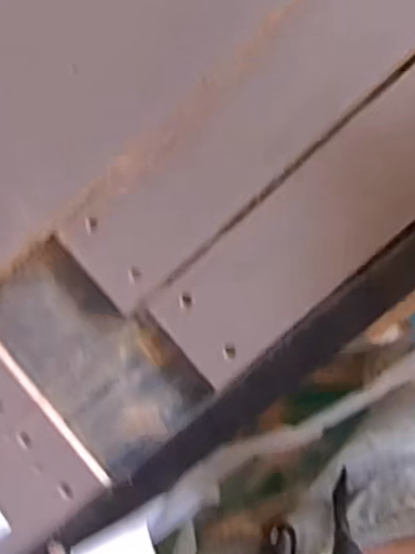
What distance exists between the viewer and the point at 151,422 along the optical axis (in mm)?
690

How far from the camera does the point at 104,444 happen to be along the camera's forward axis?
2.306ft

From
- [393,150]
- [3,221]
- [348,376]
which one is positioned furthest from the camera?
[348,376]

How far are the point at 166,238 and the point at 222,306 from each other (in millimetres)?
79

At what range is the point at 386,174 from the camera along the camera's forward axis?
2.071ft

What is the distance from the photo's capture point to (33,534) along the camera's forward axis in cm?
68.9

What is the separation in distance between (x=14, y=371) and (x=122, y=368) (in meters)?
0.10

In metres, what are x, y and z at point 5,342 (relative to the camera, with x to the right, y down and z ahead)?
(-0.192, 0.064, 0.724)

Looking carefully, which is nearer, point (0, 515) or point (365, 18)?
point (365, 18)

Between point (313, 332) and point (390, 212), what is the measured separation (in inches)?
4.92

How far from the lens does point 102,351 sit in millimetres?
703

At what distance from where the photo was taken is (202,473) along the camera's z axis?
1194mm

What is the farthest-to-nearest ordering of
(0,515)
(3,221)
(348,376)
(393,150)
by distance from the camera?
(348,376)
(3,221)
(0,515)
(393,150)

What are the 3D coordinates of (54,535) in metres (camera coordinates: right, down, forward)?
(-0.139, 0.237, 0.674)

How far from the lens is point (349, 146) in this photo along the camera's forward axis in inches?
24.99

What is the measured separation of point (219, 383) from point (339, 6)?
34.5 cm

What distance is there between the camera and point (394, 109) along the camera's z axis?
0.62 meters

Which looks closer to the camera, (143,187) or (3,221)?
(143,187)

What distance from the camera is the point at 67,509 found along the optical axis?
0.68m

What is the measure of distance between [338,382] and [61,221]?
900 mm

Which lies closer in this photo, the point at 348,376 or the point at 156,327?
the point at 156,327

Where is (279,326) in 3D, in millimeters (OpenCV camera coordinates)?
(65, 44, 649)

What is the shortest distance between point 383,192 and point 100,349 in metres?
0.30
